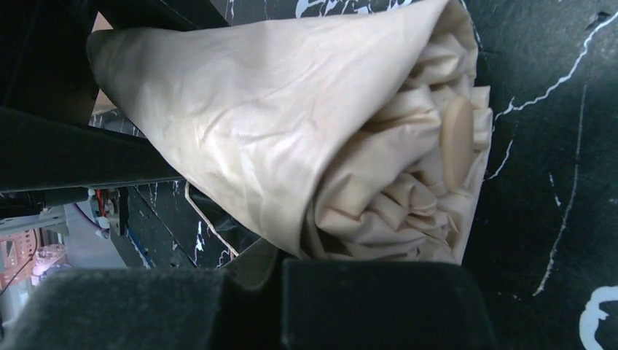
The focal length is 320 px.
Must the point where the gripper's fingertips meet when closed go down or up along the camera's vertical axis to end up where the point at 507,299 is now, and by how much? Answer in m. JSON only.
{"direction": "down", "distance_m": 0.022}

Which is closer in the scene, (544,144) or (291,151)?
(291,151)

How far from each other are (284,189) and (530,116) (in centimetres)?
7.5

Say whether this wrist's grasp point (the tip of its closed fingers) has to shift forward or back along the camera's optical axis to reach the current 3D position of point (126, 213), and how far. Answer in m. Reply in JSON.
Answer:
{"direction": "forward", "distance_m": 0.218}

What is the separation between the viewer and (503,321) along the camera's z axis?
0.340 feet

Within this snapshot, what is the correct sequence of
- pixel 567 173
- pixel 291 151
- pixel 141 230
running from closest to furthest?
1. pixel 291 151
2. pixel 567 173
3. pixel 141 230

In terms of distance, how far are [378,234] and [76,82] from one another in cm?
12.3

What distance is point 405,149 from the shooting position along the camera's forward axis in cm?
6.9

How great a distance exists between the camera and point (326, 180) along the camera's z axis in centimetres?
6.6

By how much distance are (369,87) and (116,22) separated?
101 mm

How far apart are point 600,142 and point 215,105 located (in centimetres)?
9.8

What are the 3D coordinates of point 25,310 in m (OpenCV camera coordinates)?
(-0.027, 0.013, 0.030)

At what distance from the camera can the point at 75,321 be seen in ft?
0.097

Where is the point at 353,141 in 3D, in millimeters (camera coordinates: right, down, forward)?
(9, -8, 67)

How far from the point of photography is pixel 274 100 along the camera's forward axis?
7.0 centimetres

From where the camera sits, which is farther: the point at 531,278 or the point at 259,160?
the point at 531,278

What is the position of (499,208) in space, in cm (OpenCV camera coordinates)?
(6.0, 1.0, 9.9)

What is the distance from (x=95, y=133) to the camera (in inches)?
3.40

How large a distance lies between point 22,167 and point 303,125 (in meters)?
0.067

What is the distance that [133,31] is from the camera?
0.323 ft

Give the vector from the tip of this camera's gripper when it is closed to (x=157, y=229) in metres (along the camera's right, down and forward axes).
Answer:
(-0.143, 0.033, 0.161)

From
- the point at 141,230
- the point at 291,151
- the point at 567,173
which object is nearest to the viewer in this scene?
the point at 291,151

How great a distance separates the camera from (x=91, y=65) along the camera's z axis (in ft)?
0.355

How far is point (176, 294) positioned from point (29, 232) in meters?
0.963

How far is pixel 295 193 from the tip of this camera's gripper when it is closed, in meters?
0.084

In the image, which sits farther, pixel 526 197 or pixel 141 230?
pixel 141 230

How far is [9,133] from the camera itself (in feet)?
0.229
